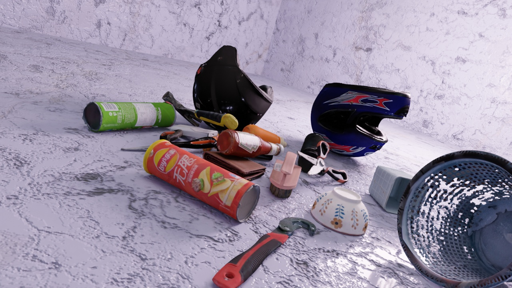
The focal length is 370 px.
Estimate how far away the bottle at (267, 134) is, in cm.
107.8
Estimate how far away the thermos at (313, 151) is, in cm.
107.1
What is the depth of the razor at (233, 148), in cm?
96.0
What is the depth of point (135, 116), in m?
0.884
